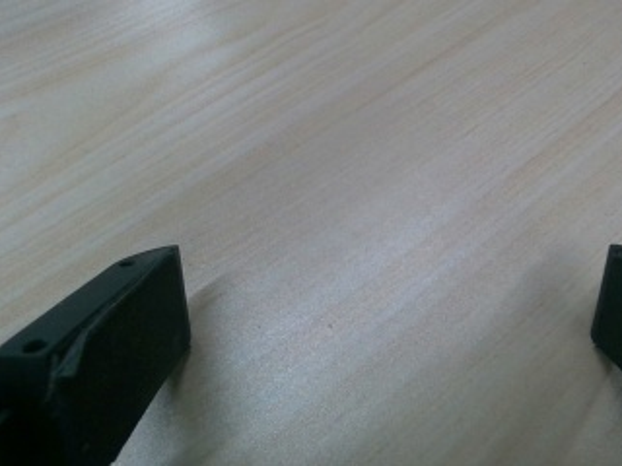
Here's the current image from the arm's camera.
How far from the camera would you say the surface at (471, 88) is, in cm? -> The surface at (471, 88) sits about 12.8 cm away.
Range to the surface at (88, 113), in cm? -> Close to 13.5 cm.
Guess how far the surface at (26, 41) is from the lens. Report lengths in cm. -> 15.2 cm or so.
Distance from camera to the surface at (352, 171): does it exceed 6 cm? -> yes
